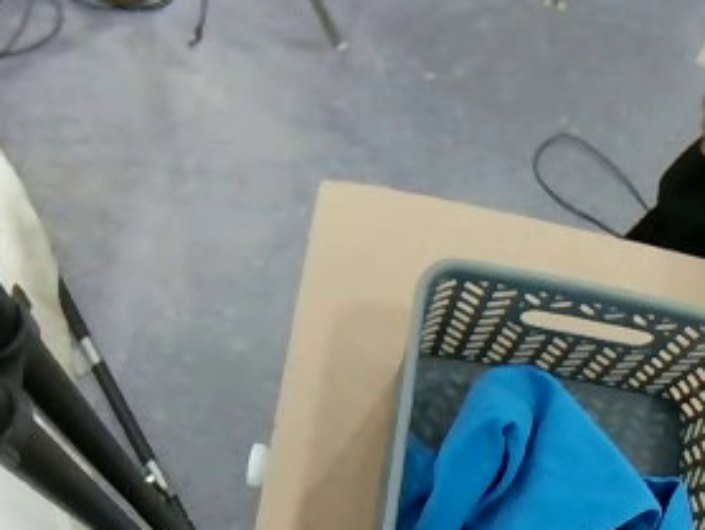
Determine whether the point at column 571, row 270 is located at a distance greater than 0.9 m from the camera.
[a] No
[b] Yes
[a] No
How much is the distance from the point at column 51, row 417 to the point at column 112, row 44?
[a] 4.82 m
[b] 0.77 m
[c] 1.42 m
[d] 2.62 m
[c] 1.42 m
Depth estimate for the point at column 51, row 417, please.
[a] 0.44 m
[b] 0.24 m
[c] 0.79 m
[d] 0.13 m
[a] 0.44 m
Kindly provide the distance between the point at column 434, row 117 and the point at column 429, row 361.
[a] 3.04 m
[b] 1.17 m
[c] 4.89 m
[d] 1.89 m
[b] 1.17 m
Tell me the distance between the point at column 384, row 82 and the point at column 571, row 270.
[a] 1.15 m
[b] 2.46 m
[a] 1.15 m
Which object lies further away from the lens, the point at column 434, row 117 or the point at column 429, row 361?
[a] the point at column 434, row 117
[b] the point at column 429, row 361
[a] the point at column 434, row 117
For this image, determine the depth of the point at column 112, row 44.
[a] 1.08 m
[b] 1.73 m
[b] 1.73 m
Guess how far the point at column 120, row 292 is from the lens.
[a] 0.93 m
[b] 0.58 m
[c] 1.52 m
[c] 1.52 m
